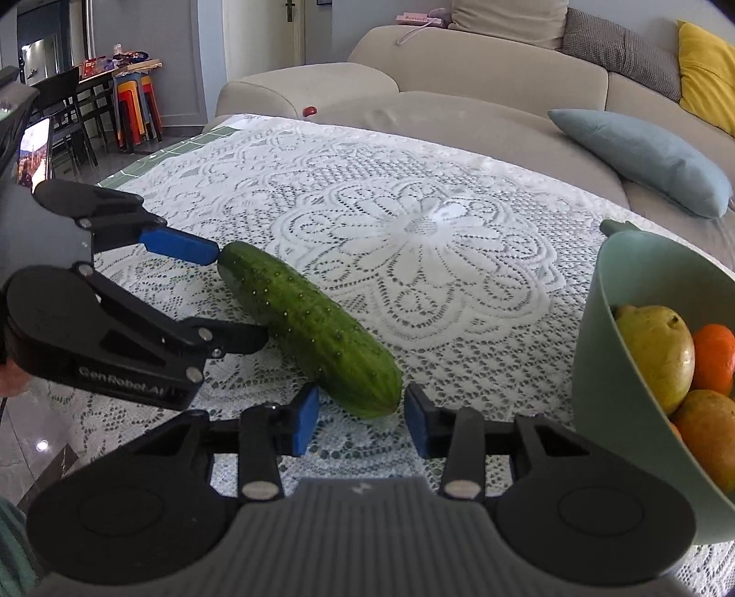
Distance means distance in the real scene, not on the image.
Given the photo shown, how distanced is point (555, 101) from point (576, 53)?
0.813 feet

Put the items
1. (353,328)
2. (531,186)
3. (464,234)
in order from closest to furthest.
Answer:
(353,328) → (464,234) → (531,186)

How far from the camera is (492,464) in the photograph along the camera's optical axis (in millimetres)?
142

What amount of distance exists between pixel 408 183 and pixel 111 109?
3274mm

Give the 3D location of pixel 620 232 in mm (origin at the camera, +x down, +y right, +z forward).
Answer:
(-45, 150, 155)

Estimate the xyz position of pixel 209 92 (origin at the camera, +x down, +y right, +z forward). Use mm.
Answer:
(-1472, -1034, 1826)

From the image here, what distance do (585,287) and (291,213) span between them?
276mm

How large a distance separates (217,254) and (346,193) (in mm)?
176

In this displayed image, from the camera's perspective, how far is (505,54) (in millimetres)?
881

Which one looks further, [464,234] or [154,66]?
[154,66]

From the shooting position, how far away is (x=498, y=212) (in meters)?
0.335

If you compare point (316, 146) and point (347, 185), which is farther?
point (316, 146)

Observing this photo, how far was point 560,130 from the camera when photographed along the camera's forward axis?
651mm

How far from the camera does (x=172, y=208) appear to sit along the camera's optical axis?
1.109 feet

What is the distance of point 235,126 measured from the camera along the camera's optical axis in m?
0.594

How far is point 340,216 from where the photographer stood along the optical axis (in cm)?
31.4

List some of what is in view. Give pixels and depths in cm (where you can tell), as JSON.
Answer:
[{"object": "phone screen", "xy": [35, 154]}, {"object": "yellow-green pear", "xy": [657, 354]}, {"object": "green bowl", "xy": [597, 345], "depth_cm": 11.4}]

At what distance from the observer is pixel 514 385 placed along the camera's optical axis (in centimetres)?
18.3
